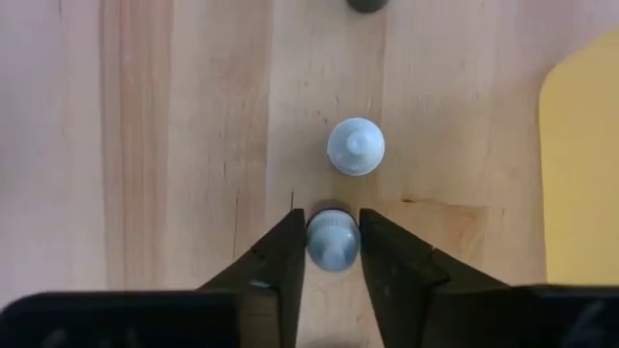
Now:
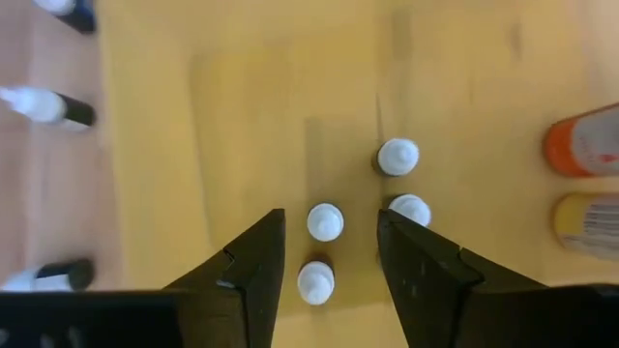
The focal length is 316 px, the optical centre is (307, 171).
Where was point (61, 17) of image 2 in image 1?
out of view
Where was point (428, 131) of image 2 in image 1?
out of view
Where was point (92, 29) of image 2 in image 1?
[379, 2]
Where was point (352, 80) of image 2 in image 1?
out of view
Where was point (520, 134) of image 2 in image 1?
out of view
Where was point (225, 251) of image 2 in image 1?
on the gripper
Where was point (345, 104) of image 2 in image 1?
out of view
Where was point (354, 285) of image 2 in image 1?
out of view
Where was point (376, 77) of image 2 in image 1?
out of view
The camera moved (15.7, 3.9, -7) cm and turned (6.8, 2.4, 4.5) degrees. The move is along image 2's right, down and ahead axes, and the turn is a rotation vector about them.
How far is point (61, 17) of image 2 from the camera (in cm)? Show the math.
In image 1: out of view, so can't triangulate
Depth by eye ≈ 18.4 cm
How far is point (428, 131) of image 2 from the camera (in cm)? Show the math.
In image 1: out of view, so can't triangulate
Depth by eye ≈ 18.5 cm
